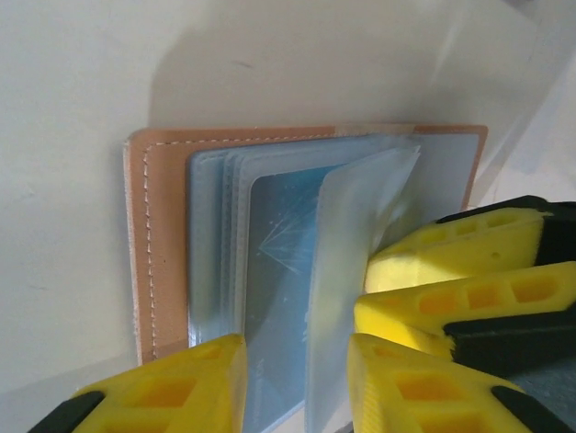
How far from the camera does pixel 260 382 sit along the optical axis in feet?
0.39

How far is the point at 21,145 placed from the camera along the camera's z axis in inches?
2.51

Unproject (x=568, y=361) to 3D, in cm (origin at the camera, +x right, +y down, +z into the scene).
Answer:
(6.1, 3.1, 7.7)

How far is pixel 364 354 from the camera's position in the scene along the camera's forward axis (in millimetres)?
77

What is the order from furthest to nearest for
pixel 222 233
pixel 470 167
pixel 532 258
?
pixel 470 167 > pixel 532 258 > pixel 222 233

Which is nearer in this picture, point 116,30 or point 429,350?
point 116,30

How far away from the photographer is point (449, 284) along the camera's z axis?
0.10 m

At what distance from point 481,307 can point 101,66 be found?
10.6 centimetres

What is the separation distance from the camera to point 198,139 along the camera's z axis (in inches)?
3.23

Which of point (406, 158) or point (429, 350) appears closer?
point (429, 350)

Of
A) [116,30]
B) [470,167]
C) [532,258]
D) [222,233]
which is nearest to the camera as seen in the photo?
[116,30]

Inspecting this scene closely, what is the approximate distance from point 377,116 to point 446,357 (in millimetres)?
77

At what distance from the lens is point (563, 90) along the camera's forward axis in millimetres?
231

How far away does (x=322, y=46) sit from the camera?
0.10 m

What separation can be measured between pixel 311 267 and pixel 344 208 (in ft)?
0.07

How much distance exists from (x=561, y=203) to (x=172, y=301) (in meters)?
0.14

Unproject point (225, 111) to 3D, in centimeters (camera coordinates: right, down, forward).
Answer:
(-1.5, -2.5, 8.7)

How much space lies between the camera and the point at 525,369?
3.16 inches

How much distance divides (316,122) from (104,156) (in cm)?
5.8

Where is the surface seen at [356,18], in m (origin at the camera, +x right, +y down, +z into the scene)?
(0.020, -0.057, 0.103)

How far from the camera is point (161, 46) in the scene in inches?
2.87

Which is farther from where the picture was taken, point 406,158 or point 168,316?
point 406,158

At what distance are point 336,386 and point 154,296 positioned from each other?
0.10 metres
